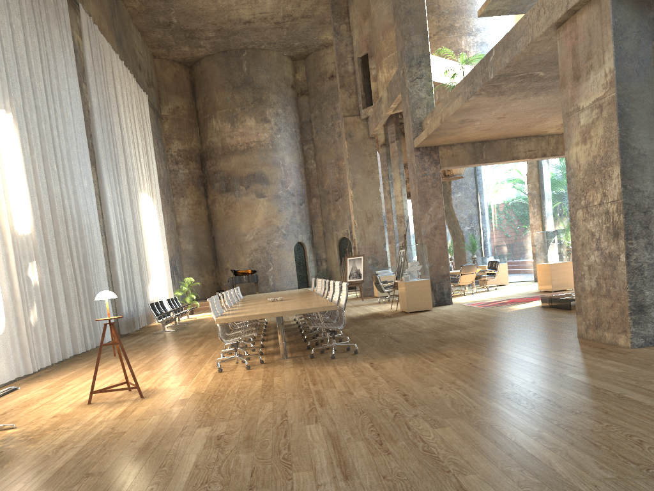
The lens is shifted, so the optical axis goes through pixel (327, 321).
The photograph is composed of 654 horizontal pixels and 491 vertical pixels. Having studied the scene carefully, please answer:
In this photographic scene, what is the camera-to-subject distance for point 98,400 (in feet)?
21.9

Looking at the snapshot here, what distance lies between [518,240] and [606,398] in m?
33.9

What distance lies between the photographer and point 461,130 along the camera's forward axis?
477 inches

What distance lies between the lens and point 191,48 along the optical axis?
25.0 metres

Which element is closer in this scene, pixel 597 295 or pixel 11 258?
pixel 597 295

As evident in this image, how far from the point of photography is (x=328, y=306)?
24.2 ft

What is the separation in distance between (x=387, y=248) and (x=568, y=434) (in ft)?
78.2

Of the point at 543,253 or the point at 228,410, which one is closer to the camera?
the point at 228,410

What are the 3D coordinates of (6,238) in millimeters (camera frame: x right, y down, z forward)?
(-5108, -1315, 8934)

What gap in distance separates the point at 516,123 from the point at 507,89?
9.33ft

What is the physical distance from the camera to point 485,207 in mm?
30585

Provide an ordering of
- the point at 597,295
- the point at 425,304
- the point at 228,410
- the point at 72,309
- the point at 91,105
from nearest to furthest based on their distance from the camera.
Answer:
the point at 228,410
the point at 597,295
the point at 72,309
the point at 425,304
the point at 91,105

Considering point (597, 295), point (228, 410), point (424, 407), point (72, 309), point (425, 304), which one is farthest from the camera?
point (425, 304)

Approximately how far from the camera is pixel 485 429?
4.00 metres

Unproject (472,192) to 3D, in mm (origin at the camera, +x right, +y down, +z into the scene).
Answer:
(5232, -4654, 20212)

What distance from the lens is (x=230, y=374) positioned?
24.5 feet

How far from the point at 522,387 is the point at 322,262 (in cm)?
2416

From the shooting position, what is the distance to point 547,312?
1024 cm

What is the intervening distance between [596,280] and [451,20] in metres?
12.3

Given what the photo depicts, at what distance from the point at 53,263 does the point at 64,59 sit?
5322mm

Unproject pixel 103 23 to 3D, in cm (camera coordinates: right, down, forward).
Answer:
(-688, -916, 1726)

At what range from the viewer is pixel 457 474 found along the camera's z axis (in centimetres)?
324
